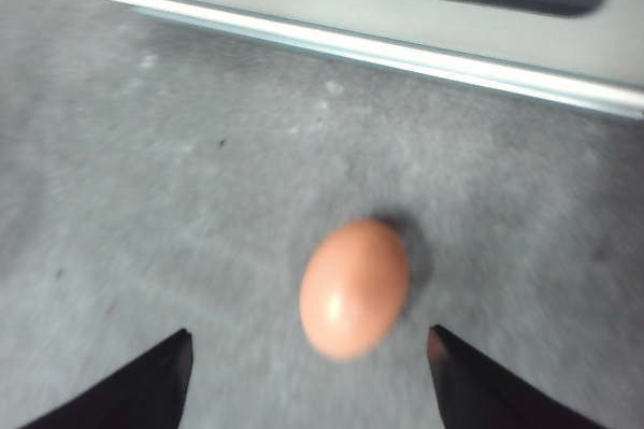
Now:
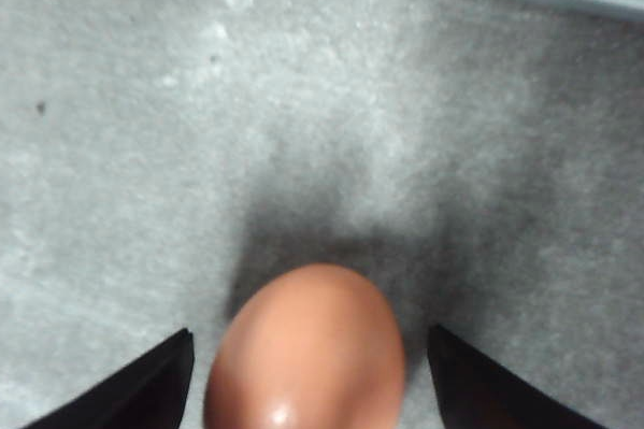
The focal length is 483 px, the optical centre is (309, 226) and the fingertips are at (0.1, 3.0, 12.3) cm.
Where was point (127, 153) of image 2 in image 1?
[266, 168]
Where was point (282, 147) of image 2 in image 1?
[352, 167]
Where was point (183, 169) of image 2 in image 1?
[296, 178]
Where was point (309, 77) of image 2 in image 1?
[370, 130]
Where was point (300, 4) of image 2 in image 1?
[368, 92]
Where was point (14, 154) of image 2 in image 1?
[203, 167]
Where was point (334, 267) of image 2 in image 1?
[373, 223]
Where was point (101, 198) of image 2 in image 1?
[249, 192]
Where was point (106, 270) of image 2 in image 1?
[248, 232]
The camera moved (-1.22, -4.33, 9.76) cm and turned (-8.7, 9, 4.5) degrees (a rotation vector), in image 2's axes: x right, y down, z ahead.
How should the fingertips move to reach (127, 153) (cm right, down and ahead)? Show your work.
Same point in image 1: (266, 168)
Lens distortion: small
Corrected for the turn = (266, 168) rotated by (8.7, -9, -4.5) degrees = (177, 96)
Disparity in y = 96 - 153 = -57 px
Pixels from centre = 96 - 226 = -130 px
Depth = (focal length * move down - pixels from centre * move ahead) / disparity = (483 * (-4.33) - (-130) * 9.76) / (-57) = (-2091.39 - (-1268.8)) / (-57) = -822.59 / (-57) = 14.4 cm
Right of the camera = (x - centre x) * depth / focal length = (127 - 309) * 14.4 / 483 = -5.4 cm
Down from the camera = (y - centre y) * depth / focal length = (153 - 226) * 14.4 / 483 = -2.2 cm
Offset = (right, down, depth) - fingertips = (-5.4, -2.2, 14.4) - (0.1, 3.0, 12.3) = (-5.5, -5.2, 2.1) cm
If I closed now, would that point be between the fingertips? no
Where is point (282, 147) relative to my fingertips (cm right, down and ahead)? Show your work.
Same point in image 1: (352, 167)
Lens distortion: small
Corrected for the turn = (352, 167) rotated by (8.7, -9, -4.5) degrees = (268, 90)
Disparity in y = 90 - 147 = -57 px
Pixels from centre = 90 - 226 = -136 px
Depth = (focal length * move down - pixels from centre * move ahead) / disparity = (483 * (-4.33) - (-136) * 9.76) / (-57) = (-2091.39 - (-1327.36)) / (-57) = -764.03 / (-57) = 13.4 cm
Right of the camera = (x - centre x) * depth / focal length = (282 - 309) * 13.4 / 483 = -0.7 cm
Down from the camera = (y - centre y) * depth / focal length = (147 - 226) * 13.4 / 483 = -2.2 cm
Offset = (right, down, depth) - fingertips = (-0.7, -2.2, 13.4) - (0.1, 3.0, 12.3) = (-0.8, -5.2, 1.1) cm
If I closed now, would that point be between the fingertips? no
